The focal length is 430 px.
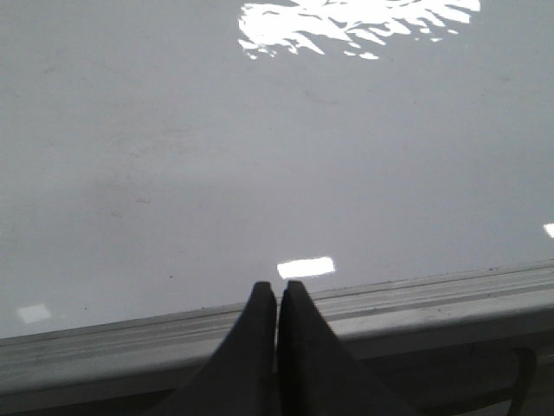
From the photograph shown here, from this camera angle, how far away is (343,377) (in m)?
0.071

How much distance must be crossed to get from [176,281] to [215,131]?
0.066 m

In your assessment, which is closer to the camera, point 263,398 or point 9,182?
point 263,398

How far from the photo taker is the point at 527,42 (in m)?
0.198

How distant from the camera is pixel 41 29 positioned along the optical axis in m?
0.195

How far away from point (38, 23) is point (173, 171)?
9.3 centimetres

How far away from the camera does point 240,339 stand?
3.27 inches

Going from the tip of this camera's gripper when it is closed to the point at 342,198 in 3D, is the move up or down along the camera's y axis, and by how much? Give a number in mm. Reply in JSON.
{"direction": "up", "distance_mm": 29}

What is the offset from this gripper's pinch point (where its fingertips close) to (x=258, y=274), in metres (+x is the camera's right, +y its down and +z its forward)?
(-0.008, 0.002, 0.063)

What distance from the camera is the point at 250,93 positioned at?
191mm

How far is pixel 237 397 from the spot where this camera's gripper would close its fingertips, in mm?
52

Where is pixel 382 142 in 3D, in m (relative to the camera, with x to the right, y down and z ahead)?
(0.046, -0.021, 0.189)

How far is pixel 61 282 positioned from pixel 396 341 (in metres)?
0.141

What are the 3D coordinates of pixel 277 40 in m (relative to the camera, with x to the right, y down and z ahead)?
(0.000, -0.069, 0.196)

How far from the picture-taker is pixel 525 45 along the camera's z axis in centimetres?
19.7

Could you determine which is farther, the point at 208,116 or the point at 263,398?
the point at 208,116

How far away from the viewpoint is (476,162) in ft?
0.620

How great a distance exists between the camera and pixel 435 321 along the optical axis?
7.11 inches

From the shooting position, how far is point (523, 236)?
0.185 meters

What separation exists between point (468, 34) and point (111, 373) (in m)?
0.213

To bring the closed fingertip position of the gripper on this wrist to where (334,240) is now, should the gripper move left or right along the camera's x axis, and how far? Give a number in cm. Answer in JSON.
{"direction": "right", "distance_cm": 2.5}

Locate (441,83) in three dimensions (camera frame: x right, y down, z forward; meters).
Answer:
(0.074, -0.048, 0.194)

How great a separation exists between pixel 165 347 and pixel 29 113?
11.5cm

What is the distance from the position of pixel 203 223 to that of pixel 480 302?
12.2 cm

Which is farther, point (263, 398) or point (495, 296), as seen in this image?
point (495, 296)
